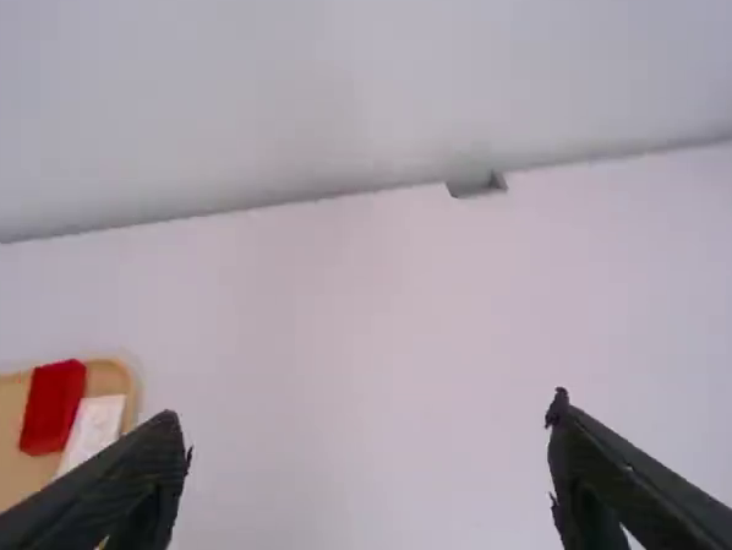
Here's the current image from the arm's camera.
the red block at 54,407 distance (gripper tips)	35.0 cm
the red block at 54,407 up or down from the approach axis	down
